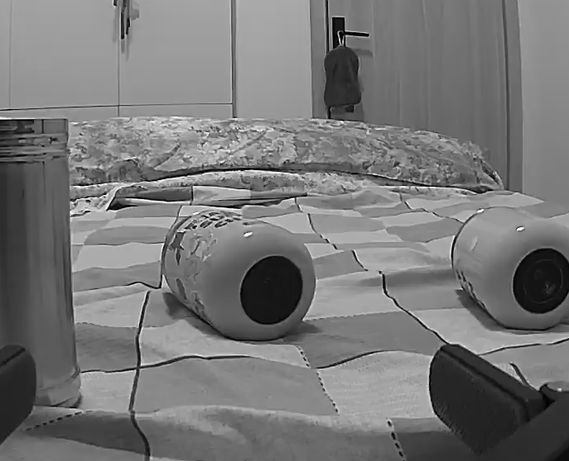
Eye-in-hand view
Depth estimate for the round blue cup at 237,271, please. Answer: 0.399 meters
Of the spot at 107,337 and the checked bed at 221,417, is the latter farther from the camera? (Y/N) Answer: N
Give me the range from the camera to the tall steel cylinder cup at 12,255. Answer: 0.269 meters
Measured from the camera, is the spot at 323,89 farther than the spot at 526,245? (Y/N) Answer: Y
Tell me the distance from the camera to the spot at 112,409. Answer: 0.299 meters
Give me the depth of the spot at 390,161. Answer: 1.222 meters
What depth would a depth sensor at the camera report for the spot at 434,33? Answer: 2.452 meters
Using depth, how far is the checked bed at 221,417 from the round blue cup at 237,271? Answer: 0.161 meters
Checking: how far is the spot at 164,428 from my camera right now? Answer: 0.245 meters
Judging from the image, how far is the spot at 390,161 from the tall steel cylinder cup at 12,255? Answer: 1.023 meters
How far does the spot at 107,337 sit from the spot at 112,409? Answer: 0.086 meters
